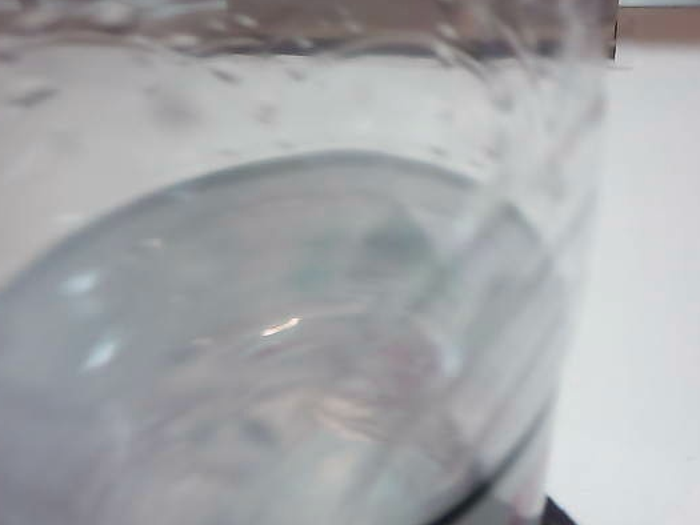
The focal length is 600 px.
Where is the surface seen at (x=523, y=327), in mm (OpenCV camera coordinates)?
(69, 26, 242)

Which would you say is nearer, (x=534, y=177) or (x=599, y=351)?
(x=599, y=351)

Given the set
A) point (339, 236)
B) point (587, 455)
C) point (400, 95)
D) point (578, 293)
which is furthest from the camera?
point (400, 95)

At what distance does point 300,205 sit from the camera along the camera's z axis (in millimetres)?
329

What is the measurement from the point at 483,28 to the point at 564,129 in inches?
6.83

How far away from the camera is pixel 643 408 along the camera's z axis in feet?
0.64

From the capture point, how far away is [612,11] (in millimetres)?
502

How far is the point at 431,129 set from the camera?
1.293 feet

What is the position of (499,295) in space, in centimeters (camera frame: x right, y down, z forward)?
(6.5, 1.4, 26.2)

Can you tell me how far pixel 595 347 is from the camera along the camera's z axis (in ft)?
0.72

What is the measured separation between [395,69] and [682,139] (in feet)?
0.71

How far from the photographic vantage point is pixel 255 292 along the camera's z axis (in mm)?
277

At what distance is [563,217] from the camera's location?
0.29 meters

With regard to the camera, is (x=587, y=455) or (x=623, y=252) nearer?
(x=587, y=455)

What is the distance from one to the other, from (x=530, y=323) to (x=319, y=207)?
13.4 cm

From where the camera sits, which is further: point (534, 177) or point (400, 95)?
point (400, 95)

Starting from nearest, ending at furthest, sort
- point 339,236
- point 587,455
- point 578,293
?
point 587,455, point 578,293, point 339,236

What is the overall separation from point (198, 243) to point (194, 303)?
0.05m

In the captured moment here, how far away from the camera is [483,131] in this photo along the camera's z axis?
0.39m

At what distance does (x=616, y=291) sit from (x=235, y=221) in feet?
0.62

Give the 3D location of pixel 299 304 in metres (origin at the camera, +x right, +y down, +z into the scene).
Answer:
(-0.023, 0.019, 0.269)

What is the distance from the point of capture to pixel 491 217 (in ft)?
1.02

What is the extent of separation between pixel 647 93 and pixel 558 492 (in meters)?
0.31
